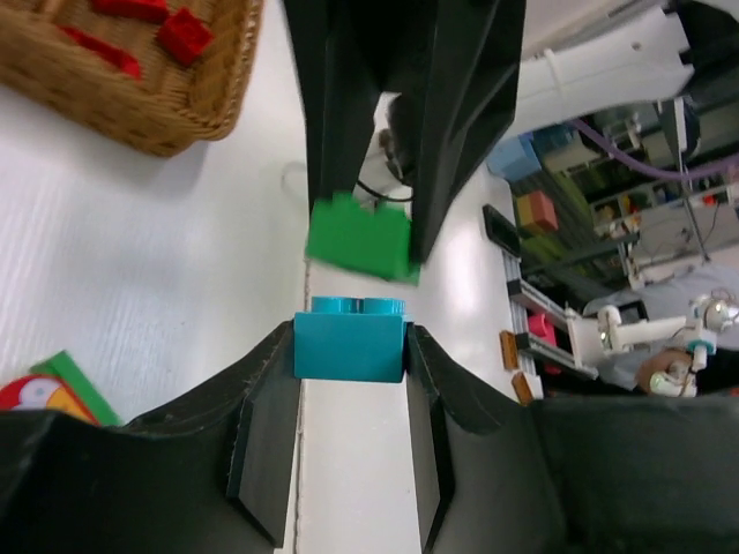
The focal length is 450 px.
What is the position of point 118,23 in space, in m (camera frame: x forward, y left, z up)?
(0.351, 0.200, 0.199)

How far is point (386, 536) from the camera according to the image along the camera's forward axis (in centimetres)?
43.3

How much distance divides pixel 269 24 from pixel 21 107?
1.020 ft

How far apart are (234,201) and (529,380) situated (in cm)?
62.0

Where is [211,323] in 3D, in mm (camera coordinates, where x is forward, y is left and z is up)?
(353, 127, -36)

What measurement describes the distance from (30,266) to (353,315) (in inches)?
9.59

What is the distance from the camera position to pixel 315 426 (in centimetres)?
40.3

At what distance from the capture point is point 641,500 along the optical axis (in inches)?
1.16

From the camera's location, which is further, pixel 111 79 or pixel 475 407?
pixel 111 79

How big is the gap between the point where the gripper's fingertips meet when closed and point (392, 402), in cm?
36.6

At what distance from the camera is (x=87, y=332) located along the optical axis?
0.282 m

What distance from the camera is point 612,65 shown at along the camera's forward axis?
1.255 feet

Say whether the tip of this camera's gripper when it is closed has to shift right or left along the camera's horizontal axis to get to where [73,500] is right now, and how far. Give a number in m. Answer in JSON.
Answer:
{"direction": "left", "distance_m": 0.020}

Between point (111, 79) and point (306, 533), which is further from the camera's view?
point (306, 533)

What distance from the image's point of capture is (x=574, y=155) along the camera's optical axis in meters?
4.266

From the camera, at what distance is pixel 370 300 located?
5.41 inches

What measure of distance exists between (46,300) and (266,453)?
24.6 cm

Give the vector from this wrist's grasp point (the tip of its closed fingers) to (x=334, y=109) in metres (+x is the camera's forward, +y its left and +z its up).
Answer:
(0.004, 0.007, 0.076)

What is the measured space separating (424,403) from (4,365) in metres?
0.261

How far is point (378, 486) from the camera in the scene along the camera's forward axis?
1.453 ft

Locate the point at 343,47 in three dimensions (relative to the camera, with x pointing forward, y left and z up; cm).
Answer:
(15.3, 1.0, 7.8)

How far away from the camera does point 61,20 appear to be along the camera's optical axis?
314 millimetres

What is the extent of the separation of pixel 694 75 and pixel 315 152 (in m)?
0.378

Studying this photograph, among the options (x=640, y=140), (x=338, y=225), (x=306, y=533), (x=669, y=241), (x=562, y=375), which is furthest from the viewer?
(x=640, y=140)

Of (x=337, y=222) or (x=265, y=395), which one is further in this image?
(x=337, y=222)

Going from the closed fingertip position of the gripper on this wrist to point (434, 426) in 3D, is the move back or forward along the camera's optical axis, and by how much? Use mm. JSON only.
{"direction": "back", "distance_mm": 68}

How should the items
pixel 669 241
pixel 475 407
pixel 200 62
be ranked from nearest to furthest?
pixel 475 407 < pixel 200 62 < pixel 669 241
